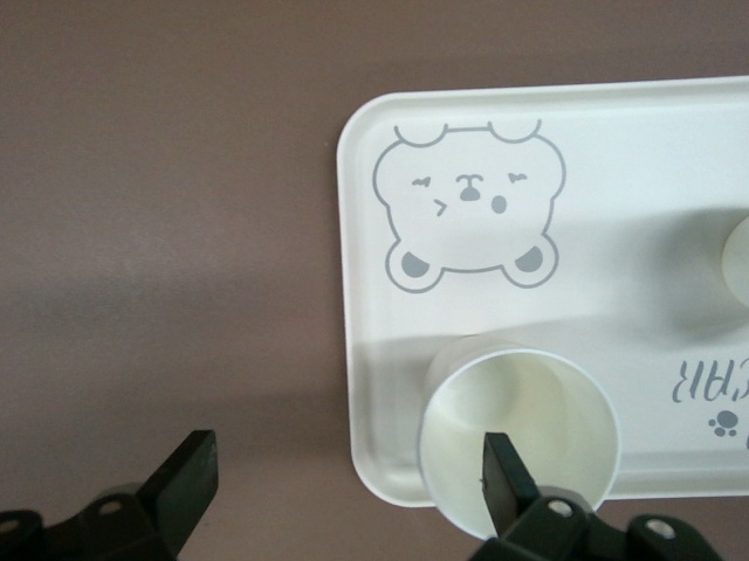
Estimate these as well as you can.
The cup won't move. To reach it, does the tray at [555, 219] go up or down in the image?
down

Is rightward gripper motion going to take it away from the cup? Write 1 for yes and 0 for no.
0

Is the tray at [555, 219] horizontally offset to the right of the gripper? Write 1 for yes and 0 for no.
1

